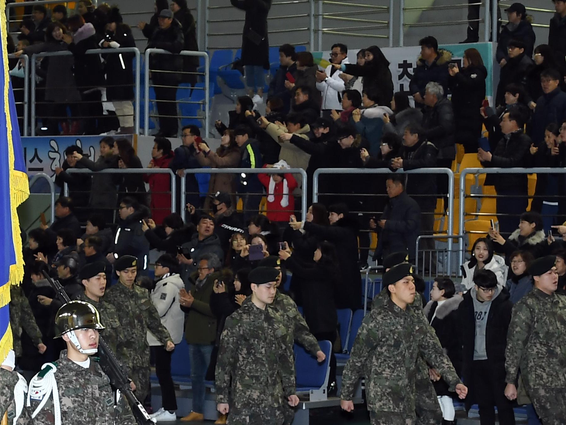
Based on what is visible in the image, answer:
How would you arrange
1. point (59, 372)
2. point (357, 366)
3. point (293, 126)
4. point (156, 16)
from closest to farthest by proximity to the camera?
point (59, 372) → point (357, 366) → point (293, 126) → point (156, 16)

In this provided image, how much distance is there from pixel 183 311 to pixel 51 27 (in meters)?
6.57

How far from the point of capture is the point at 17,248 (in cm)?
851

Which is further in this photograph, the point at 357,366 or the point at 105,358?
the point at 357,366

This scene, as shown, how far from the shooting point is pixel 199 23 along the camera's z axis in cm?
2292

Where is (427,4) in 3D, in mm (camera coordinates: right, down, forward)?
(2286, -3282, 22752)

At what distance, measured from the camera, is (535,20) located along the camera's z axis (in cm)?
2137

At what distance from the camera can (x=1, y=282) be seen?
8.34 metres

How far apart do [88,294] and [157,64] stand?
27.3ft

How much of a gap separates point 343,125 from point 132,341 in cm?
415

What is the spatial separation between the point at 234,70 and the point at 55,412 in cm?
1366

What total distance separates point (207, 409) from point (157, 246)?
6.66ft

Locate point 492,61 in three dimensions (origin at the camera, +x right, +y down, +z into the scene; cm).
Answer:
(274, -197, 1889)

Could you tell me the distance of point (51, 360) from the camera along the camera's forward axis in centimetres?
1469

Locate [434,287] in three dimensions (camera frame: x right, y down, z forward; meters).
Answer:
(1.50, 0.74, 14.25)

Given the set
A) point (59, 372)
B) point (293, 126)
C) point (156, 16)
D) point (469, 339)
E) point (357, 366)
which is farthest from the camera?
point (156, 16)

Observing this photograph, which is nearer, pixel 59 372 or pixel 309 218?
pixel 59 372

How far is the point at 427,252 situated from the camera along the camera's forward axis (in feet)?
53.5

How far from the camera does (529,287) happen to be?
14196 mm

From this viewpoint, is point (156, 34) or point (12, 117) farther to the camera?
point (156, 34)

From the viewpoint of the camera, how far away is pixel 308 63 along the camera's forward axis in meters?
18.4

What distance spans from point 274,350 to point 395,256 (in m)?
2.11

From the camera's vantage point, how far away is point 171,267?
16206 mm
